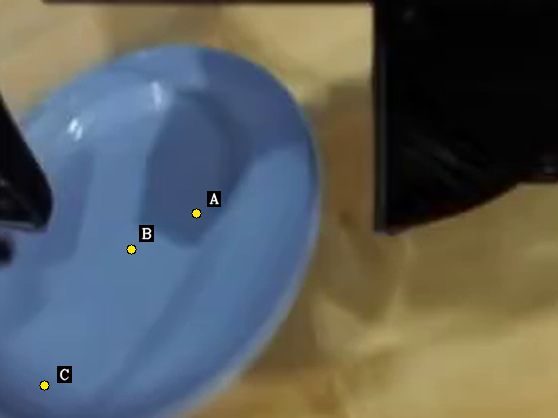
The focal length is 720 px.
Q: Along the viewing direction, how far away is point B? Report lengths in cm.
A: It's 31.5 cm away.
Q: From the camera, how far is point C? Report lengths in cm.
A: Estimated at 29.2 cm.
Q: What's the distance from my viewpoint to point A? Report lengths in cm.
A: It's roughly 30.8 cm from the lens.
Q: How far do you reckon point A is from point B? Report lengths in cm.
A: Roughly 3.2 cm.
